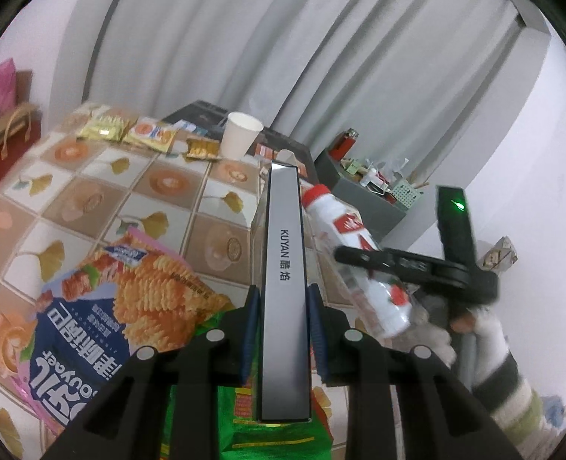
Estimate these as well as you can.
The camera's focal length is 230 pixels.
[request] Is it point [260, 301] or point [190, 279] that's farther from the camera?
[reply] Point [190, 279]
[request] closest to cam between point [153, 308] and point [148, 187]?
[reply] Point [153, 308]
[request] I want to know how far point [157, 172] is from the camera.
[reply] 31.7 centimetres
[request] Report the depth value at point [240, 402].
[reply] 15.1 centimetres
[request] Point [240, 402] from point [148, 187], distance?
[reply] 29.3 centimetres
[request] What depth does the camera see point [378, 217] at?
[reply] 120.3 centimetres
